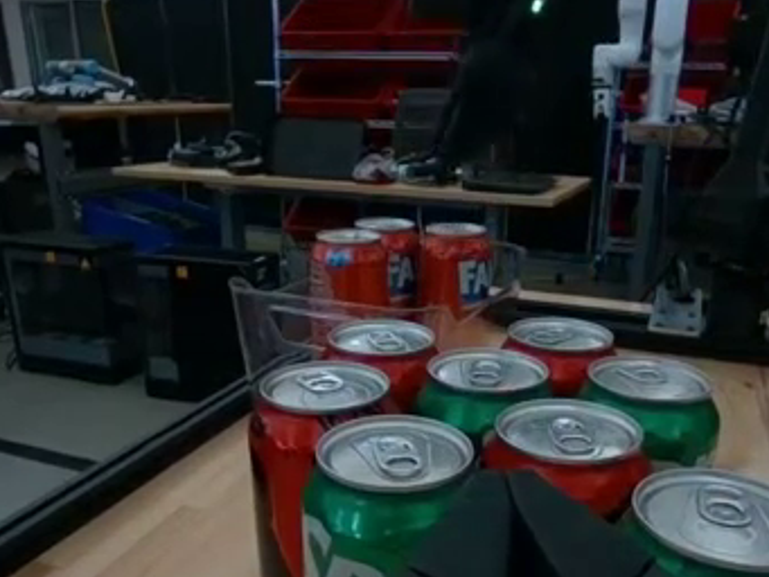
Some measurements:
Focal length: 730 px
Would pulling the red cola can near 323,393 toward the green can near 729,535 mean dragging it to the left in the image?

no

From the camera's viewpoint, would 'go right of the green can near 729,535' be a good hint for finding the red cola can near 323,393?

no

